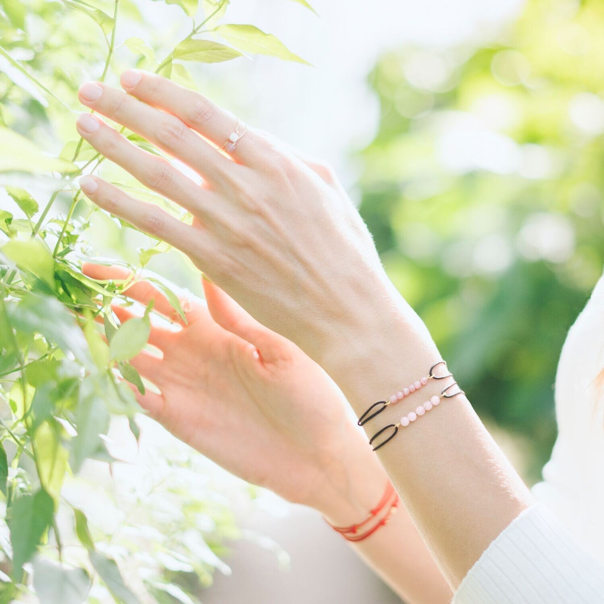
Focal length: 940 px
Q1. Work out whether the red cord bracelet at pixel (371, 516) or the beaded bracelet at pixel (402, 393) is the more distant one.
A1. red cord bracelet

